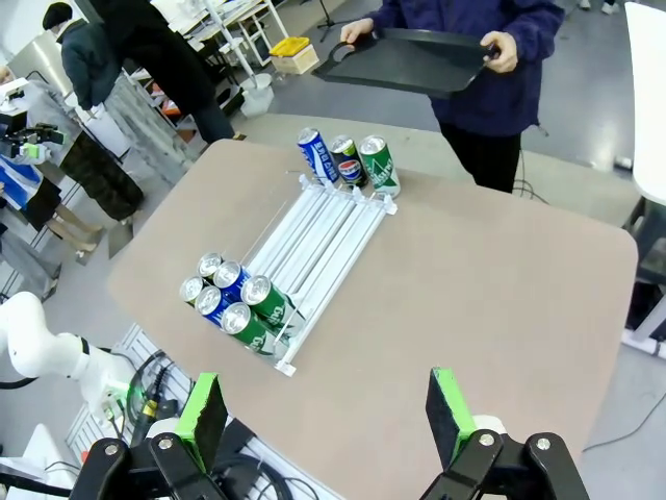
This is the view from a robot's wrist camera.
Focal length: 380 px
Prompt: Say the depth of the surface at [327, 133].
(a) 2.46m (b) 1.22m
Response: a

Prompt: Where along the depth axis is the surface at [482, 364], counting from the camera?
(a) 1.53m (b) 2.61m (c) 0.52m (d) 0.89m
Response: c

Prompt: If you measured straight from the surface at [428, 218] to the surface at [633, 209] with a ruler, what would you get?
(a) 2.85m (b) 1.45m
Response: b

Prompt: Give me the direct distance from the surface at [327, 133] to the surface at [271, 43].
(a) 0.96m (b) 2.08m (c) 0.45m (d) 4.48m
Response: b

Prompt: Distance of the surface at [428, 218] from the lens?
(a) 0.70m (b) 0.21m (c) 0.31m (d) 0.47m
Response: a

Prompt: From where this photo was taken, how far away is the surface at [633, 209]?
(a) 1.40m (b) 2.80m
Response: a

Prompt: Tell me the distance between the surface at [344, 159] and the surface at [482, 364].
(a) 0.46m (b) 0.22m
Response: a

